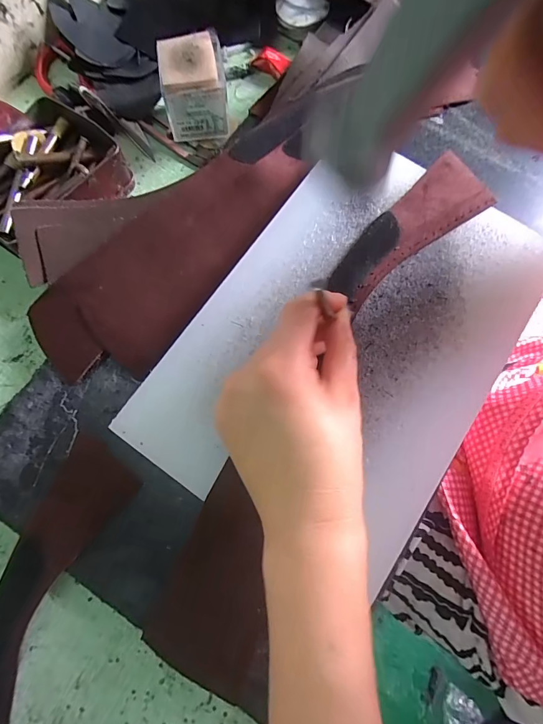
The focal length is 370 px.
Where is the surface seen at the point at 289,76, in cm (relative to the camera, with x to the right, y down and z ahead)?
(1.6, -24.9, 32.5)

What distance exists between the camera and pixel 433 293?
0.272 meters

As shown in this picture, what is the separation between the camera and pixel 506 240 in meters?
0.283

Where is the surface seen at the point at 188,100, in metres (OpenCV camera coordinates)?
(-0.071, -0.224, 0.318)

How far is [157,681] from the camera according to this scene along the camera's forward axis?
0.846 ft

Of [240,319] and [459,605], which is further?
[459,605]

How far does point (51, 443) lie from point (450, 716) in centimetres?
110.4

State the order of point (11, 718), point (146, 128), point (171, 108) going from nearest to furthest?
point (11, 718) < point (171, 108) < point (146, 128)

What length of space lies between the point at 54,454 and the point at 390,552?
0.782 ft

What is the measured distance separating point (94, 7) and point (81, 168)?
0.210 metres

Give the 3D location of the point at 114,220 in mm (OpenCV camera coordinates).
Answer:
(-127, -115, 303)

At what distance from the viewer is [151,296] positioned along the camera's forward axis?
289mm

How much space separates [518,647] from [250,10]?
2.024 feet

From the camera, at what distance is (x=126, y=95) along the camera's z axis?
0.360 metres

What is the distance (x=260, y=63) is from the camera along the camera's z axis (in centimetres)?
37.2

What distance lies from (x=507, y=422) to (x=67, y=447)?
376mm

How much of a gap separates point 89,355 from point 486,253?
1.011ft

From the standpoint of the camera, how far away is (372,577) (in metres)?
0.217

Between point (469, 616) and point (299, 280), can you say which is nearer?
point (299, 280)

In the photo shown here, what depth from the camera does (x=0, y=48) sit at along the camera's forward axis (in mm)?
348

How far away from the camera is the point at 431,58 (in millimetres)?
85

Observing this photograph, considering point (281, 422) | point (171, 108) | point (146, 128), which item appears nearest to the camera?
point (281, 422)

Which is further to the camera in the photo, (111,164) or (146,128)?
(146,128)
